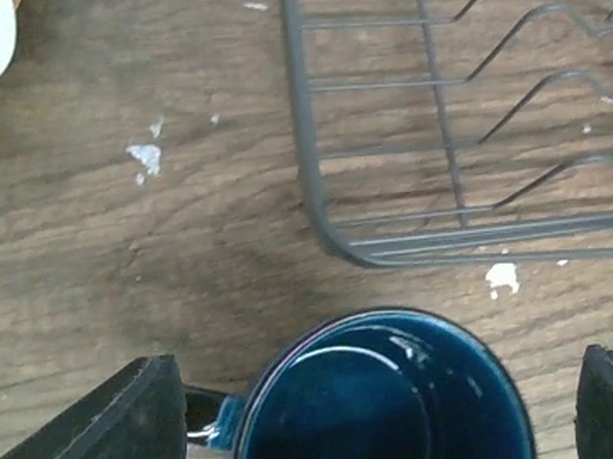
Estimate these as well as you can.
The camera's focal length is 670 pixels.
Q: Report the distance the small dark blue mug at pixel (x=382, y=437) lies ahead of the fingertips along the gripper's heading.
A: 118 millimetres
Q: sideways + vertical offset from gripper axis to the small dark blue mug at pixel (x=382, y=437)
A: 2 millimetres to the right / 141 millimetres down
